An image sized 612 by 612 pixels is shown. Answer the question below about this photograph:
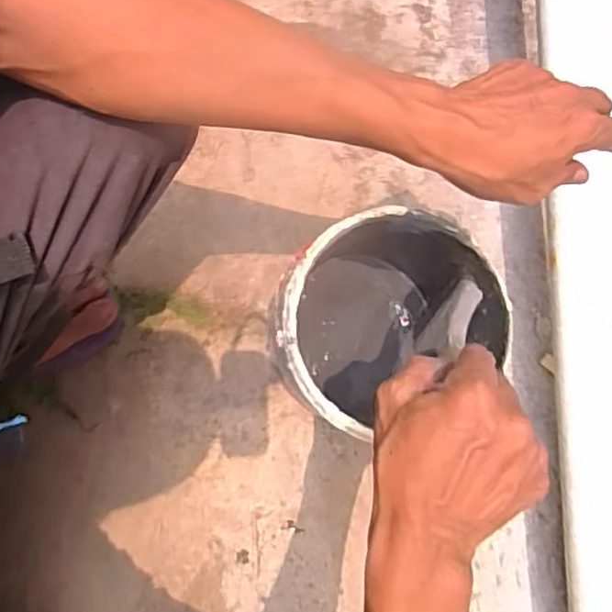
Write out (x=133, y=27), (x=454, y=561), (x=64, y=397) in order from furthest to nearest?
1. (x=64, y=397)
2. (x=454, y=561)
3. (x=133, y=27)

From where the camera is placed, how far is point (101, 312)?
599 mm

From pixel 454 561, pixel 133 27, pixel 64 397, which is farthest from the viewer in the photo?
pixel 64 397

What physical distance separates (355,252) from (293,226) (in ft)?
0.274

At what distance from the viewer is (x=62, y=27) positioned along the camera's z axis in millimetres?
241

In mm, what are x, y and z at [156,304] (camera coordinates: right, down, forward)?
(-161, -6, 625)

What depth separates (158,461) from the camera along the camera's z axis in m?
0.616

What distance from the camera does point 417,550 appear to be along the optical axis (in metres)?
0.337

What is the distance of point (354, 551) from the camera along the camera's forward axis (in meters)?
0.626

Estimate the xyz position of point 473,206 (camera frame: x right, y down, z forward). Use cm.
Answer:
(18.1, -11.7, 68.7)

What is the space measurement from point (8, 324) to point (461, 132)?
28.0 centimetres

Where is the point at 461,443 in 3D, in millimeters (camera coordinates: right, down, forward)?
(75, 65, 337)

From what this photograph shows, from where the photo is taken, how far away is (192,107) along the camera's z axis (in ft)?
0.922

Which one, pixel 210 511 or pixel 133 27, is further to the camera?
pixel 210 511

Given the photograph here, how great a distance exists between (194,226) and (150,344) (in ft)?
0.442

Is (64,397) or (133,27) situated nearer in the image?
(133,27)

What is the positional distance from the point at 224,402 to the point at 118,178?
13.88 inches

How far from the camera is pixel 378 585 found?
33.0cm

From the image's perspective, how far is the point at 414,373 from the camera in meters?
0.380

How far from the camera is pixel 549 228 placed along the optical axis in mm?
583

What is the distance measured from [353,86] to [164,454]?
43.9 cm

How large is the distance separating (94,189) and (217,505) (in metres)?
0.393
